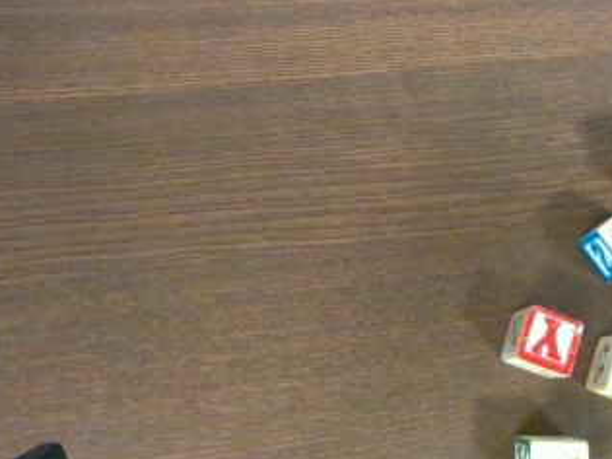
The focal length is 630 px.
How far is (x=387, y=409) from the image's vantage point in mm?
341

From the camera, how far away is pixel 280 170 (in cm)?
38.0

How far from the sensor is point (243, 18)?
40.6 centimetres

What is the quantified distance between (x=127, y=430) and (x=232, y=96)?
0.200 m

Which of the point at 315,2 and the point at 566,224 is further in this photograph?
the point at 315,2

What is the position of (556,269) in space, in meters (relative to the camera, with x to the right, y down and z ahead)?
(0.148, 0.023, 0.356)

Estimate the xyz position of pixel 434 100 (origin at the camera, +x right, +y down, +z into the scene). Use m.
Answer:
(0.080, -0.080, 0.387)

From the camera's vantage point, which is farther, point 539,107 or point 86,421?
point 539,107

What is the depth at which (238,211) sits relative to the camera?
37.5 cm

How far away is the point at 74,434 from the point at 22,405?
3.2 cm

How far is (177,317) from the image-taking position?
361 millimetres

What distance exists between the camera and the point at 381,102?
38.8 cm

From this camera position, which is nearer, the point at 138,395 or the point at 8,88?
the point at 138,395

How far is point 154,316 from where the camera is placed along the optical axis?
362 millimetres

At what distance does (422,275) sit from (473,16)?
0.173 metres

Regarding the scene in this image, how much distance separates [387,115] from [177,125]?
0.125 metres

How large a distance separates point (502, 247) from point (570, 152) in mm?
77

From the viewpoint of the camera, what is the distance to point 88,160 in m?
0.387

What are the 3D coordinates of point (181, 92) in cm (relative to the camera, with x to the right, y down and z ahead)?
(-7.3, -8.2, 39.5)

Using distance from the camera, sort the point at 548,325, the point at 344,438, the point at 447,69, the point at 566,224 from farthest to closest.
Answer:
the point at 447,69 → the point at 566,224 → the point at 344,438 → the point at 548,325

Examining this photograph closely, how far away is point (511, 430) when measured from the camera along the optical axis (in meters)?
0.334

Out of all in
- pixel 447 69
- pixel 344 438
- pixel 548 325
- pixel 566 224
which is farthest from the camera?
pixel 447 69

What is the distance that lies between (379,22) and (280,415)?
247mm
